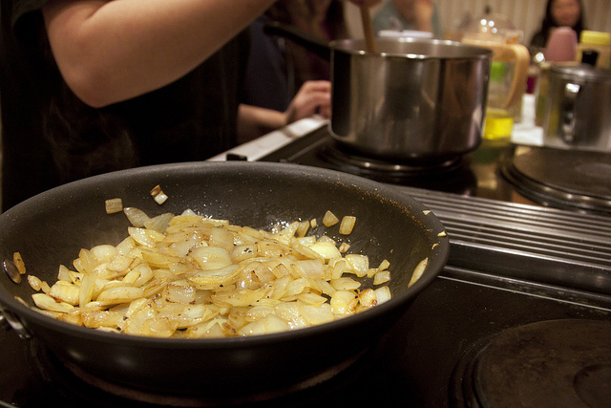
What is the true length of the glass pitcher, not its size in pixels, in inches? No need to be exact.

7

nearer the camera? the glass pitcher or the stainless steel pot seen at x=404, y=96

stainless steel pot

